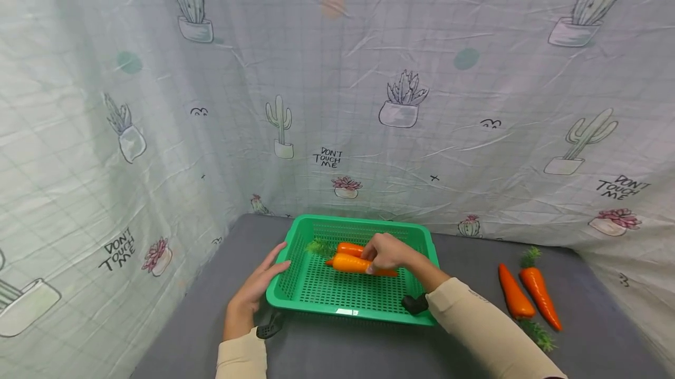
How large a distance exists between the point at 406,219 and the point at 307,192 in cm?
30.0

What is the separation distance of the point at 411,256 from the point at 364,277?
19.9 centimetres

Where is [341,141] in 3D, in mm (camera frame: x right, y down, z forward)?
(4, -129, 575)

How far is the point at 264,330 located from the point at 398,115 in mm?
520

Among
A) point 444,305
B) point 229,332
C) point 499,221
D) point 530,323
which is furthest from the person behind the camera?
point 499,221

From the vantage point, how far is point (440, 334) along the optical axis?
20.26 inches

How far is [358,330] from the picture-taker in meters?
0.525

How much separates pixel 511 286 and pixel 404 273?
240 mm

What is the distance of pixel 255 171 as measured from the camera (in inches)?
27.28

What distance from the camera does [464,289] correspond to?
397 millimetres

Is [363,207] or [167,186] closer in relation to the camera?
[167,186]

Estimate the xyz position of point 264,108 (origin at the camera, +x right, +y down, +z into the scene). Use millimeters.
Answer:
(-167, -202, 548)

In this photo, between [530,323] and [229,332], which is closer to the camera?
[229,332]

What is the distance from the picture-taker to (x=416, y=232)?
2.041 feet

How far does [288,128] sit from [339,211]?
314mm

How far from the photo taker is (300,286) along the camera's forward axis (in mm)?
596

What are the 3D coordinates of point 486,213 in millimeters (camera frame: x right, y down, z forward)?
(391, 67, 663)

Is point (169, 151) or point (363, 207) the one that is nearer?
point (169, 151)

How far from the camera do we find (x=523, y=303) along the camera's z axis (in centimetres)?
54.0

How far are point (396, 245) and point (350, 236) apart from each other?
0.193 meters

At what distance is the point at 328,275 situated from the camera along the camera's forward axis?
0.625m

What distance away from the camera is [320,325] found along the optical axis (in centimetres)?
52.1

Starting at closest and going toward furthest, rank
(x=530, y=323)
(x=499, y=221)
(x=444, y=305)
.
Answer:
(x=444, y=305) < (x=530, y=323) < (x=499, y=221)
